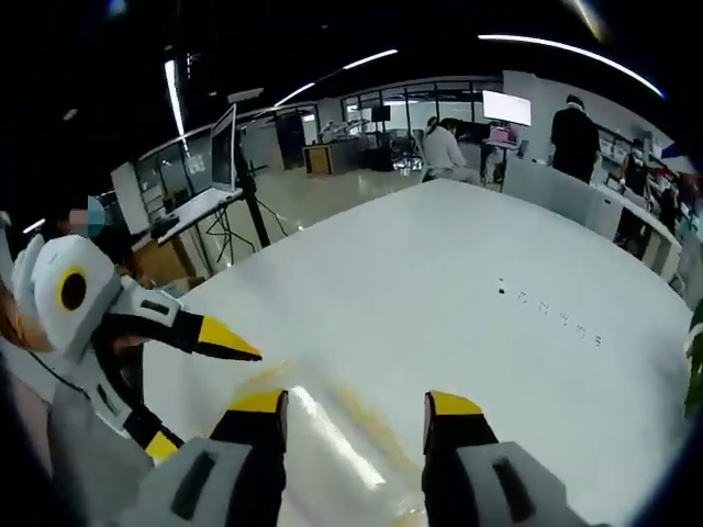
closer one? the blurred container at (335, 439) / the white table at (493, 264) I'd say the blurred container.
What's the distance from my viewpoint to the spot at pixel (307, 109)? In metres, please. 4.514m.
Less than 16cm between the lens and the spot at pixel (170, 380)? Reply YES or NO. NO
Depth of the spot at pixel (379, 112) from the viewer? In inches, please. It's about 122.9in away.
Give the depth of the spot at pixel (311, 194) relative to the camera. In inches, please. Estimated at 125.2in.
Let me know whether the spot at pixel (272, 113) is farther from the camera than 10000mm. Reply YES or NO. NO
